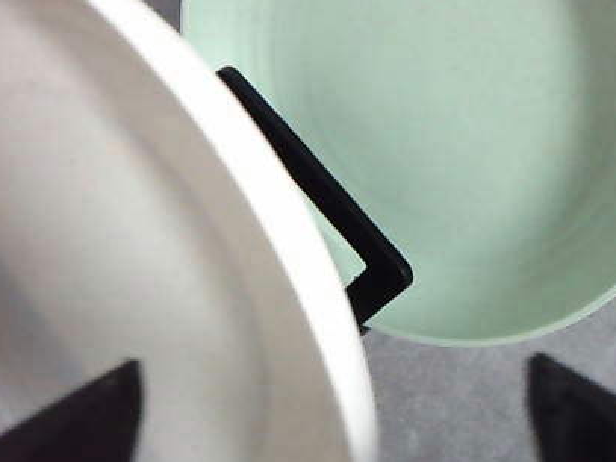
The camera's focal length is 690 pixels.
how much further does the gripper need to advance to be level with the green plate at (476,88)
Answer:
13.2 cm
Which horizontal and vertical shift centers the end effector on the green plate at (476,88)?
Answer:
Right 5.0 cm, up 3.7 cm
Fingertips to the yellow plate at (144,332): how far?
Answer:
5.2 cm
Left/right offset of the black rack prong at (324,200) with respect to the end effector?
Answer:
Left 0.4 cm
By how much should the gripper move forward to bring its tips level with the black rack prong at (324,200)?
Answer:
12.7 cm
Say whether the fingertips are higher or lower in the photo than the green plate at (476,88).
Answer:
Lower
